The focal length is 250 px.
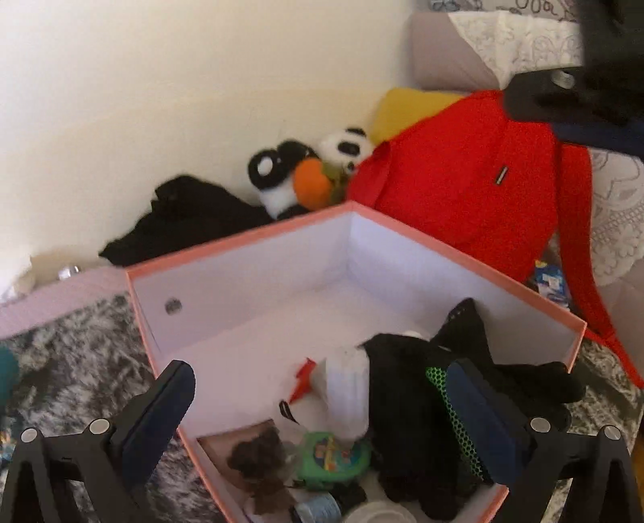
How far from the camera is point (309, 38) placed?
0.532 metres

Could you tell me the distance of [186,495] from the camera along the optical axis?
0.178 metres

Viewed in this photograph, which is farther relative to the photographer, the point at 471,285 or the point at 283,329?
the point at 283,329

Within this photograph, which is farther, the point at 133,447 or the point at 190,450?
the point at 190,450

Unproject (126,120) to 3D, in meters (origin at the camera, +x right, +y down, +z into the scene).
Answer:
(-0.412, -0.324, 0.450)

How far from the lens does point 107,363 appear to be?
29.2cm

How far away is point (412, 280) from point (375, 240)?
0.076 meters

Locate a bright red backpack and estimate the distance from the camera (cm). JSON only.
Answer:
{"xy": [462, 181], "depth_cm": 37.9}

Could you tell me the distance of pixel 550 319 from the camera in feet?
0.720

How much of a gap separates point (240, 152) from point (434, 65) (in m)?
0.547

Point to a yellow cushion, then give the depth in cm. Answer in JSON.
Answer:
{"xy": [402, 108], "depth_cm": 63.4}

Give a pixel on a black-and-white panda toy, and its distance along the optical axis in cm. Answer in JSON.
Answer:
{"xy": [345, 148], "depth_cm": 58.2}

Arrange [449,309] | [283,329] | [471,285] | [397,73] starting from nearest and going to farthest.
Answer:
[471,285] → [449,309] → [283,329] → [397,73]

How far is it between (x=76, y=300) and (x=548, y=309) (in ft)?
2.287

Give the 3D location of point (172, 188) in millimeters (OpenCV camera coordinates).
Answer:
(-324, -184, 557)

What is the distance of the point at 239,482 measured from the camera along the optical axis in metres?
0.174

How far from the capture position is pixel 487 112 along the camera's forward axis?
0.391 meters

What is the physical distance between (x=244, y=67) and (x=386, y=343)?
2.062ft

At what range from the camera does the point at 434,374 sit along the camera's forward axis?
202 millimetres

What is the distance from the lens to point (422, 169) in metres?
0.399

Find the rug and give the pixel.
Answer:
[76, 374]

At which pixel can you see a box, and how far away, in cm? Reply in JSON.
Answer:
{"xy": [257, 237], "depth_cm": 32.1}
